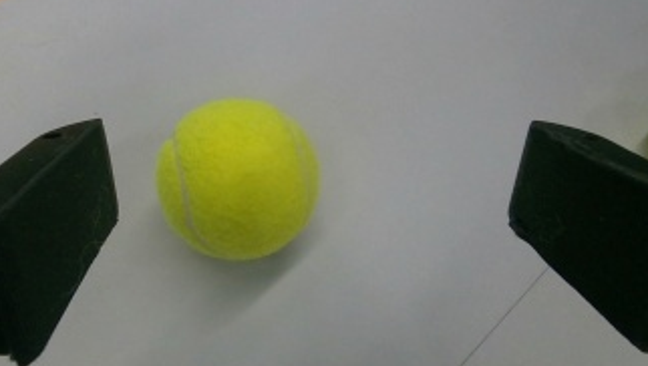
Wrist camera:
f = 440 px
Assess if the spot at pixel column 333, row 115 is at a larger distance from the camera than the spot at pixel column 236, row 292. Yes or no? yes
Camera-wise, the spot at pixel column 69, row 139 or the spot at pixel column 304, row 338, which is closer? spot at pixel column 69, row 139
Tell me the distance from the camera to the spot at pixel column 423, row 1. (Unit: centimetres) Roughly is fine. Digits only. 29
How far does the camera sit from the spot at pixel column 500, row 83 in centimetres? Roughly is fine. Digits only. 27
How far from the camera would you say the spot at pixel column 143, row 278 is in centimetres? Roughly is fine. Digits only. 19
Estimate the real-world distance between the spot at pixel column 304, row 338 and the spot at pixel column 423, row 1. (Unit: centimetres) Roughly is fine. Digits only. 22
